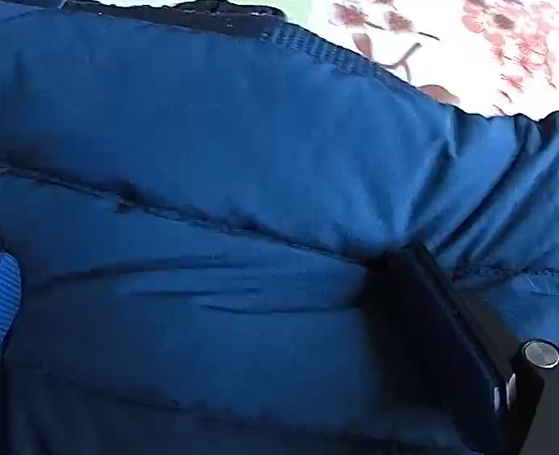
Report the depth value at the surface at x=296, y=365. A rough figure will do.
0.11 metres
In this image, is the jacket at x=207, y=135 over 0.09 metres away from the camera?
yes
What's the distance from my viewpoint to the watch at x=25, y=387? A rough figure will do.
watch not visible
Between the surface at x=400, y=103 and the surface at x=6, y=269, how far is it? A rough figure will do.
0.10 metres
